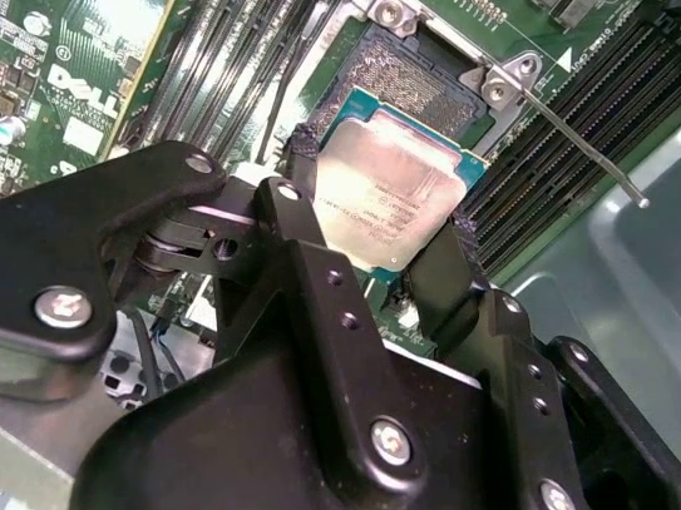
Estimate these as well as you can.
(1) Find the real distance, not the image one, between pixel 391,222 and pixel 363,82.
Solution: about 5.7 centimeters
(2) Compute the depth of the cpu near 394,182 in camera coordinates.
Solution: about 14.0 centimeters
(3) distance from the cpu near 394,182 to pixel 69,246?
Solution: about 9.1 centimeters
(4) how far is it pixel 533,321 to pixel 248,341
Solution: about 14.8 centimeters
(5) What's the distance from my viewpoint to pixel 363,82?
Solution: about 17.2 centimeters
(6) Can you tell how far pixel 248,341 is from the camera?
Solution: about 9.3 centimeters
